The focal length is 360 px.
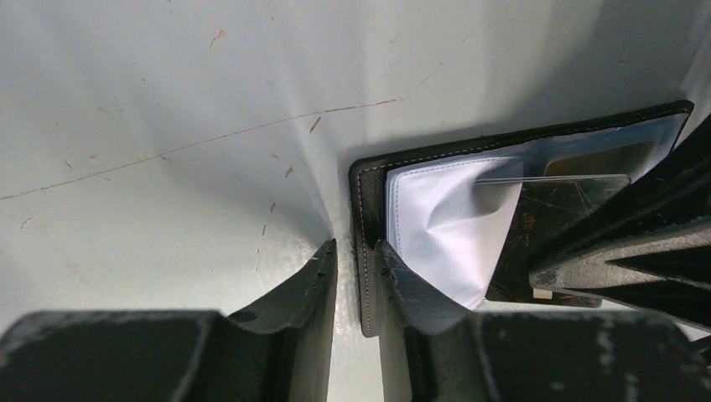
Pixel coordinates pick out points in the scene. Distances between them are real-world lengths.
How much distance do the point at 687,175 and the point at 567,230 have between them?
1.84 inches

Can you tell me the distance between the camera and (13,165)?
0.10 metres

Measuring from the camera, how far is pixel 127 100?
10.0 centimetres

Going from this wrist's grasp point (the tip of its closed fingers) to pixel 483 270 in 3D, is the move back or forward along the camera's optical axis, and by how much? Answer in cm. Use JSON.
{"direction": "forward", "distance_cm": 2.6}

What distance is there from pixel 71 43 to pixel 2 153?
3.9 centimetres

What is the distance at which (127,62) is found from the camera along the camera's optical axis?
0.09 meters

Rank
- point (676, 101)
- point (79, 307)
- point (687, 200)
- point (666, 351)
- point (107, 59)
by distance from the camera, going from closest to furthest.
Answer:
point (666, 351)
point (107, 59)
point (687, 200)
point (79, 307)
point (676, 101)

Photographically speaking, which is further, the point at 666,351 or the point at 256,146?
the point at 256,146

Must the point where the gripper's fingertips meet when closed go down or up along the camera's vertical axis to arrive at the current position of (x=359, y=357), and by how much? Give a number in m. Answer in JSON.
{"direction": "down", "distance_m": 0.072}

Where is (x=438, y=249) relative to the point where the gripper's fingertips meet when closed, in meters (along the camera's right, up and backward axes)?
(0.037, -0.002, -0.013)

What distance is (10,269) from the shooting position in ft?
0.39

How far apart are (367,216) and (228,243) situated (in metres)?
0.05

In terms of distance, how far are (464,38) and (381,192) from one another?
60 millimetres

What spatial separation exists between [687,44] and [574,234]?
87 millimetres

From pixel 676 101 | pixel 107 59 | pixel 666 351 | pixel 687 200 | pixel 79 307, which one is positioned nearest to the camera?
pixel 666 351

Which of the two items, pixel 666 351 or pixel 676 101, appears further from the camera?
pixel 676 101

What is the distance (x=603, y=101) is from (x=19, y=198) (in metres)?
0.21

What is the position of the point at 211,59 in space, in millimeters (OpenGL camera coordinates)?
(-41, 39, -99)

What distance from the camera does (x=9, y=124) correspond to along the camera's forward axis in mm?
95

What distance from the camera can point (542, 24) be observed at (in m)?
0.12

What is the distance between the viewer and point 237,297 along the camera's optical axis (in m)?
0.15

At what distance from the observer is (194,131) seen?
0.359 ft

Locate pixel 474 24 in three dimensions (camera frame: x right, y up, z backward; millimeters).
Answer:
(37, 56, -114)

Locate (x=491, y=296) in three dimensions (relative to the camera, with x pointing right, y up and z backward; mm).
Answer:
(68, -49, -183)

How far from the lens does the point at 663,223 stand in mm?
118

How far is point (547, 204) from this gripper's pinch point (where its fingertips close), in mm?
85

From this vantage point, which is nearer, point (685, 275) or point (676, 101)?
point (685, 275)
